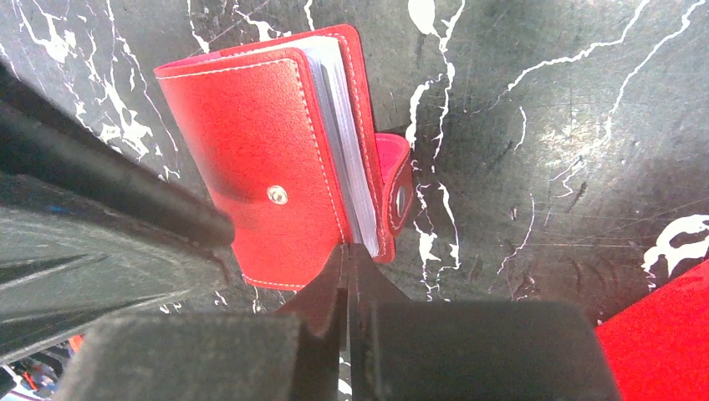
(1) Tool tip moves 0.93 cm along its heading. Still short of the small red folding card holder located at (240,92) afterwards? Answer yes or no.
Solution: Yes.
(2) hand lined up w/ the small red folding card holder located at (240,92) to within 3 cm? Answer yes or no.
Solution: No.
